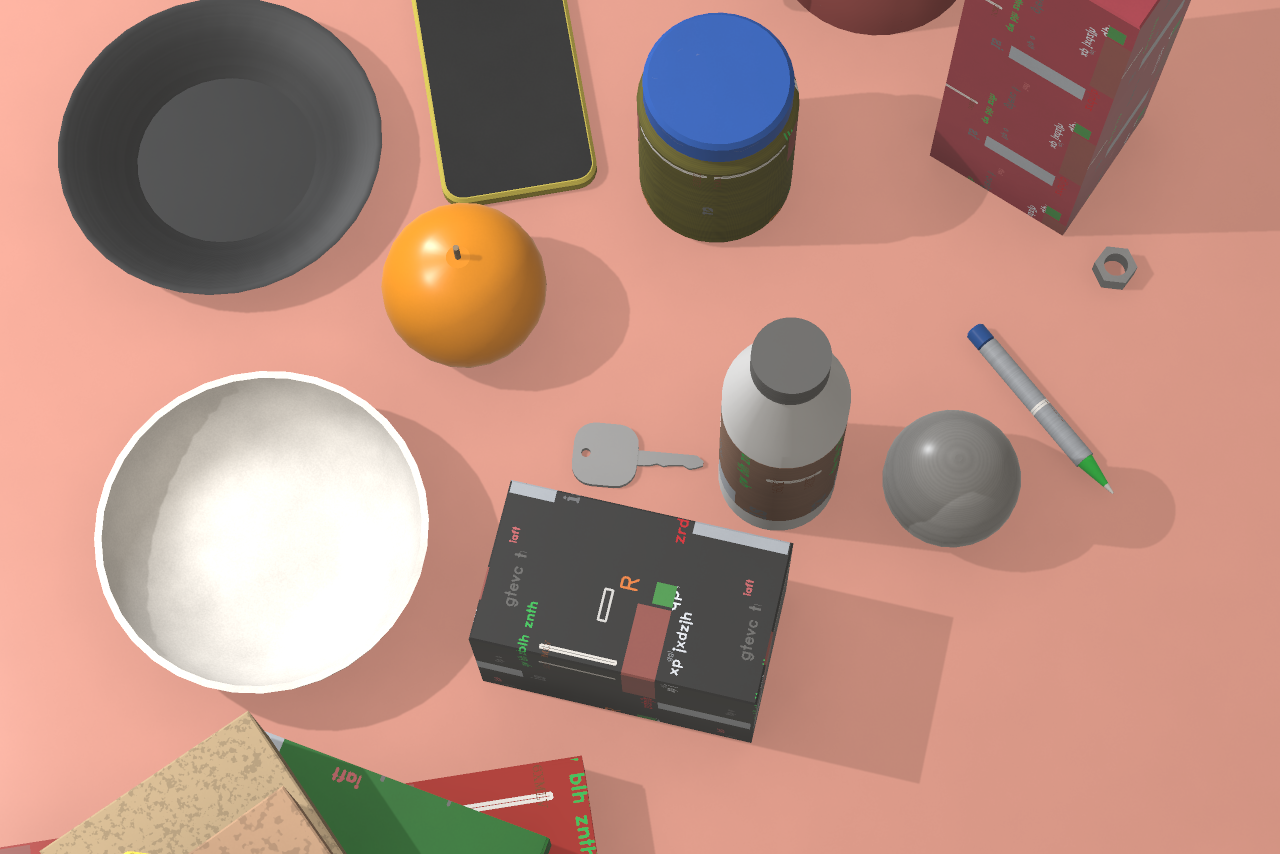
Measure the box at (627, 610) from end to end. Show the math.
True size: about 11.4 cm
Opposite edges: (485, 578), (773, 643)
Size in pixels = sqrt((773 - 485)^2 + (643 - 578)^2) = 295 px
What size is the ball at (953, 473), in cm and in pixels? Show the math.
True size: about 5.6 cm
Opposite edges: (920, 539), (982, 417)
Size in pixels = sqrt((982 - 920)^2 + (539 - 417)^2) = 137 px
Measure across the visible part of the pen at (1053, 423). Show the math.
True size: about 9.1 cm
Opposite edges: (973, 328), (1112, 492)
Size in pixels = sqrt((1112 - 973)^2 + (492 - 328)^2) = 215 px
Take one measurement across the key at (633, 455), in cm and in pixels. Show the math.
True size: about 5.2 cm
Opposite edges: (573, 455), (696, 455)
Size in pixels = 696 - 573 = 123 px
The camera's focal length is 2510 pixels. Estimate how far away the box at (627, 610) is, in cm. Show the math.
Distance from the camera = focal length * true size / size in pixels = 2510 * 11.4 / 295 = 97.0 cm
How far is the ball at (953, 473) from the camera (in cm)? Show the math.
Distance from the camera = focal length * true size / size in pixels = 2510 * 5.6 / 137 = 102.6 cm
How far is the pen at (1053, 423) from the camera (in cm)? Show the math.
Distance from the camera = focal length * true size / size in pixels = 2510 * 9.1 / 215 = 106.2 cm
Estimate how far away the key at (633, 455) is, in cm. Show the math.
Distance from the camera = focal length * true size / size in pixels = 2510 * 5.2 / 123 = 106.1 cm
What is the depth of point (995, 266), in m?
1.096
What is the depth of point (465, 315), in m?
1.032
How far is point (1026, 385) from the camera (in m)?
1.069
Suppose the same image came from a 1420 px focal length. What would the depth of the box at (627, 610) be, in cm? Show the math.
Distance from the camera = focal length * true size / size in pixels = 1420 * 11.4 / 295 = 54.9 cm
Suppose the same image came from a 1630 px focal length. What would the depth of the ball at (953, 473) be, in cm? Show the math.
Distance from the camera = focal length * true size / size in pixels = 1630 * 5.6 / 137 = 66.6 cm
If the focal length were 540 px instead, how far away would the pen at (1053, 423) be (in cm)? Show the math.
Distance from the camera = focal length * true size / size in pixels = 540 * 9.1 / 215 = 22.9 cm
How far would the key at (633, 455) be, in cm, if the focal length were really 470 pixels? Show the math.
Distance from the camera = focal length * true size / size in pixels = 470 * 5.2 / 123 = 19.9 cm
